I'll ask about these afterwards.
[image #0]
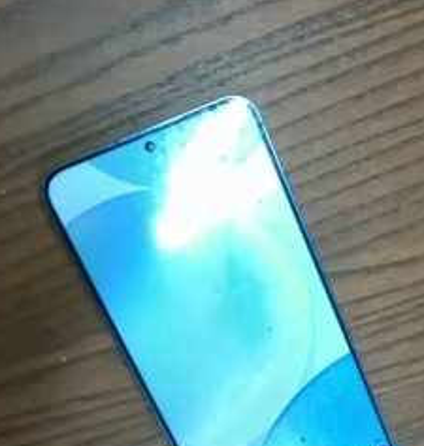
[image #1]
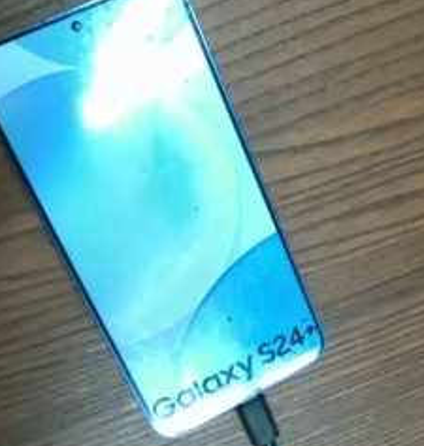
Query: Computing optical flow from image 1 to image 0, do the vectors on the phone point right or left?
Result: Right.
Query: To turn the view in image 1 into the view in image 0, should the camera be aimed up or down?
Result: Up.
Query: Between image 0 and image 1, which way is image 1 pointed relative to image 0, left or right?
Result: Right.
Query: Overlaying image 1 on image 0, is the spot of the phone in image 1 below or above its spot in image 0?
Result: Above.
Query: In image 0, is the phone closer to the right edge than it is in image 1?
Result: Yes.
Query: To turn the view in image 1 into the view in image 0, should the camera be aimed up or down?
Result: Up.
